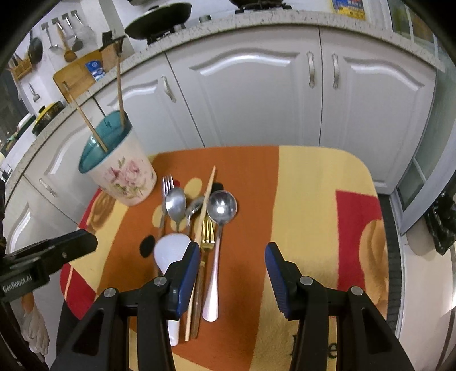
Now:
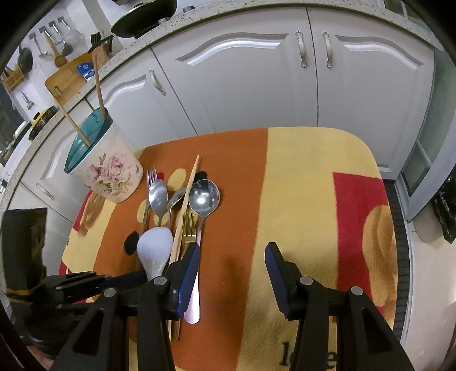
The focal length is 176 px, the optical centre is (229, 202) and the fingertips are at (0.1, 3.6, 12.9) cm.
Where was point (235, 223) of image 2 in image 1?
[250, 232]
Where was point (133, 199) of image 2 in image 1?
[147, 204]
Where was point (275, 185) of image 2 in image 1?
[285, 199]
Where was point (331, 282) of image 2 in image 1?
[332, 284]
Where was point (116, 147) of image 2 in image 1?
[134, 152]
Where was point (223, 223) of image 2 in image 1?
[240, 231]
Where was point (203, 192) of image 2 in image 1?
[222, 202]
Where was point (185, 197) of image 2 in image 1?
[203, 206]
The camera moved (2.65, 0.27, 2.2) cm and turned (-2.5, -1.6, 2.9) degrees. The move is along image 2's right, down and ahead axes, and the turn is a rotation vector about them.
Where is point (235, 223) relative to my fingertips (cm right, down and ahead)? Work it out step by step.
Same point in image 1: (250, 232)
Lens distortion: small
Corrected for the turn = (250, 232) rotated by (2.5, 1.6, -2.9) degrees = (256, 223)
Shift in x = 256 − 235 = 21 px
Pixels from centre = 256 − 229 = 27 px
Depth = (focal length × move right − pixels from centre × move ahead) / shift = (176 × 2.65 − 27 × 2.2) / 21 = (466.4 − 59.4) / 21 = 407 / 21 = 19.4 cm
Right of the camera = (x − centre x) × depth / focal length = (235 − 229) × 19.4 / 176 = 0.7 cm
Down from the camera = (y − centre y) × depth / focal length = (223 − 202) × 19.4 / 176 = 2.3 cm
From the fingertips = (right, down, depth) − fingertips = (0.7, 2.3, 19.4) − (0.1, 3.6, 12.9) = (0.6, -1.3, 6.5) cm
Between the fingers? no
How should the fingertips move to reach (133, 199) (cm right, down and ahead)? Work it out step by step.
Same point in image 1: (147, 204)
Lens distortion: too large to triangulate
Estimated depth ≈ 26.4 cm
Right of the camera ≈ -16.2 cm
Down from the camera ≈ -0.5 cm
From the fingertips = (right, down, depth) − fingertips = (-16.2, -0.5, 26.4) − (0.1, 3.6, 12.9) = (-16.3, -4.1, 13.5) cm
Between the fingers? no
